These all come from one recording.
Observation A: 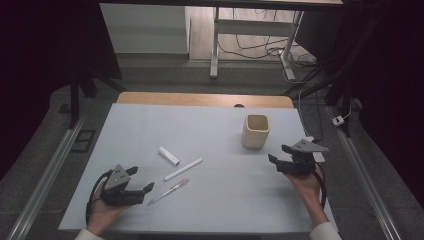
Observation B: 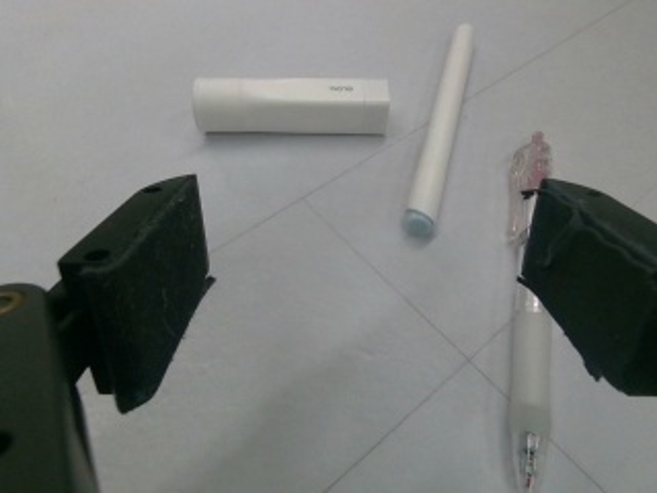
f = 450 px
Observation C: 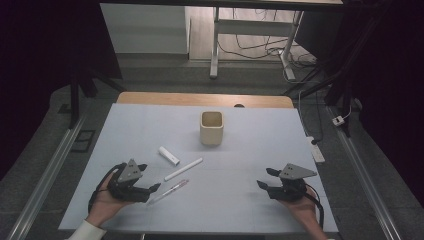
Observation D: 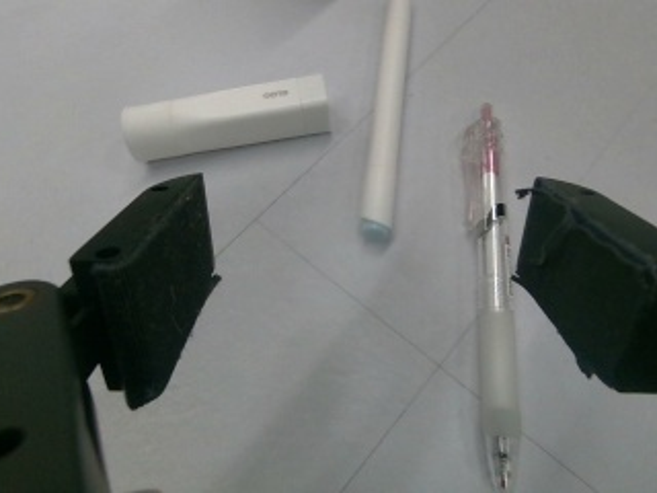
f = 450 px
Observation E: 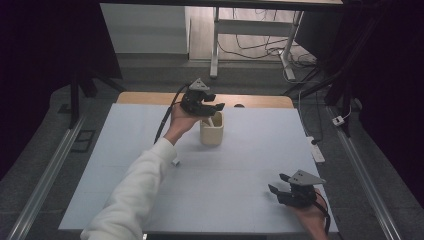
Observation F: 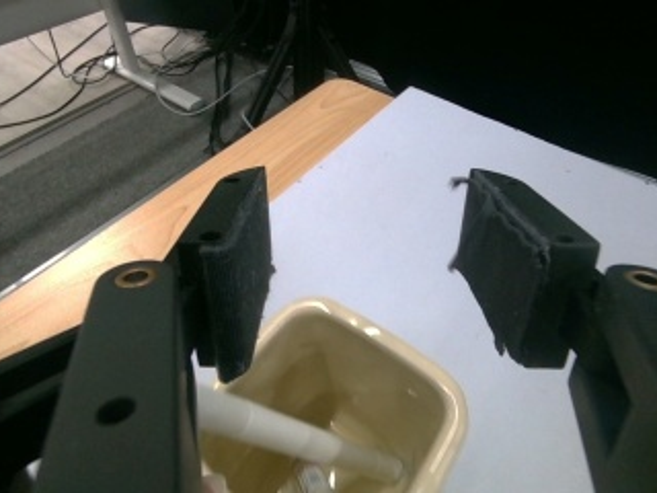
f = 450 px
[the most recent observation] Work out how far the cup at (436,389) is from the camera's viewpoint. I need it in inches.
~6.2 inches

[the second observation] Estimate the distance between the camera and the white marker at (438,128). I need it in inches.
~8.1 inches

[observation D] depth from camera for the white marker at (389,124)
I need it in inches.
~7.7 inches

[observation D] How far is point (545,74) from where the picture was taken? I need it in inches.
~8.1 inches

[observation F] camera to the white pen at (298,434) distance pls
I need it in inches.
~6.5 inches

